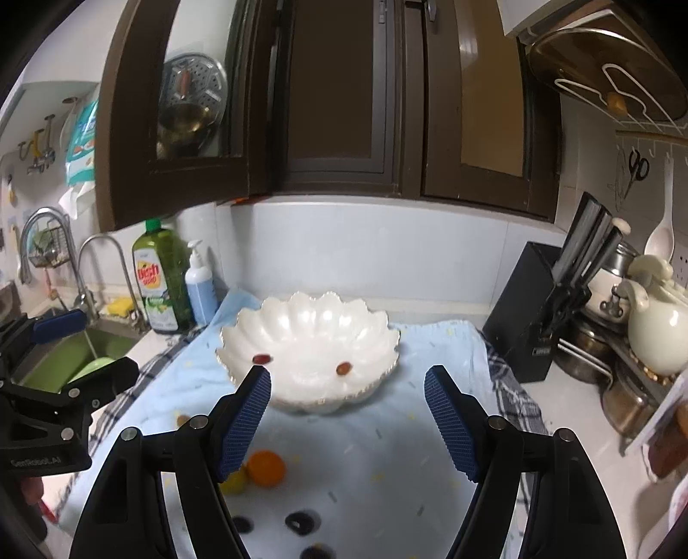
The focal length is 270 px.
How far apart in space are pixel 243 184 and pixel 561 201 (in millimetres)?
703

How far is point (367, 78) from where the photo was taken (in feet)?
1.520

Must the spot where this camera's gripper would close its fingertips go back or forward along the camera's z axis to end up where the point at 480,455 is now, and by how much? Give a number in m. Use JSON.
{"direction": "back", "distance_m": 0.069}

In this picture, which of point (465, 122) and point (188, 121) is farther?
point (465, 122)

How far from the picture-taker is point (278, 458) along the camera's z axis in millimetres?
246

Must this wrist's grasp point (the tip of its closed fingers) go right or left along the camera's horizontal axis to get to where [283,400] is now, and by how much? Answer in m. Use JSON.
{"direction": "left", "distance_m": 0.075}

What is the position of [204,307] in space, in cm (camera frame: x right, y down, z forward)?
(-29.7, 2.4, 49.5)

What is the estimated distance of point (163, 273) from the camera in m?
0.423

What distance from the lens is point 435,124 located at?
433 millimetres

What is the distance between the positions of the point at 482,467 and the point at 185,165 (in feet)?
1.370

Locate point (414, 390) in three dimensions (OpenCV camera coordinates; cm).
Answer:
(10.3, 14.5, 38.2)

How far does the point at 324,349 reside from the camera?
1.531 ft

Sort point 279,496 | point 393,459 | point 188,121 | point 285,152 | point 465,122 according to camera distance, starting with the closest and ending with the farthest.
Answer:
point 279,496 → point 393,459 → point 188,121 → point 465,122 → point 285,152

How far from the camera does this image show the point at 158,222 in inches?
16.42

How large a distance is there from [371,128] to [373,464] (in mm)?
639

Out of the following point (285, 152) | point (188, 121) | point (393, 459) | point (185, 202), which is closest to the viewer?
point (393, 459)

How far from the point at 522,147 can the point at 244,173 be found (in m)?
0.597

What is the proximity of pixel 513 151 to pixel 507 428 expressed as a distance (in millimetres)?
619

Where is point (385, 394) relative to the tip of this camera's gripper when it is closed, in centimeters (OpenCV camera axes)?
(5.5, 11.1, 24.6)

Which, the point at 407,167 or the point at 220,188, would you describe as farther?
the point at 407,167

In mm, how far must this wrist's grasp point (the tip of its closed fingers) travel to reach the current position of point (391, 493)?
214

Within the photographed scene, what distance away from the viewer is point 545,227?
45.9cm

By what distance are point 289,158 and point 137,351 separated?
1.831ft

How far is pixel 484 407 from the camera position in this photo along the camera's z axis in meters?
0.339

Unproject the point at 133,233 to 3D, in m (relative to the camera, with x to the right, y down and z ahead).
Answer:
(-0.544, -0.159, 0.499)

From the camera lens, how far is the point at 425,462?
0.876 ft
